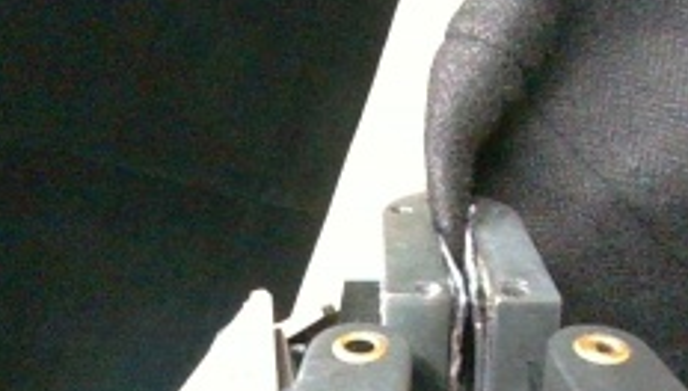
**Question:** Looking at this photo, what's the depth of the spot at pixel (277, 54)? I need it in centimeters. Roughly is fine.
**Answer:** 128 centimeters

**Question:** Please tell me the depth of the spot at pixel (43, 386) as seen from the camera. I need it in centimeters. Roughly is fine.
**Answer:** 129 centimeters

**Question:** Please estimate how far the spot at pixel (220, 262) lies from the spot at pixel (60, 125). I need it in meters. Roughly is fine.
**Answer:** 0.42 meters

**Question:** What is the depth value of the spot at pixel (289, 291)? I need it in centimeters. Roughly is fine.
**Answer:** 150 centimeters

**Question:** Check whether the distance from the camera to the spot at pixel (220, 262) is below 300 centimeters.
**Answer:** yep

